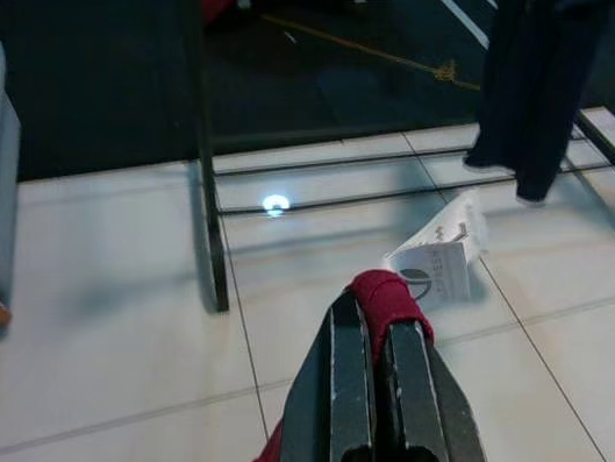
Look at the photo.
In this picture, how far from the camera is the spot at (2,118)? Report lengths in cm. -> Approximately 88.7 centimeters.
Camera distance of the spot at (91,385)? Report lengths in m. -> Approximately 0.829 meters.
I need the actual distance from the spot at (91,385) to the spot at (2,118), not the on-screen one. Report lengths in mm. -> Approximately 504 millimeters.
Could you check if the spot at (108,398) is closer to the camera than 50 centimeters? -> No.
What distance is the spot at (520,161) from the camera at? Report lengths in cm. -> Approximately 81.5 centimeters.
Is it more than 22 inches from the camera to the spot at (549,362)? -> Yes.
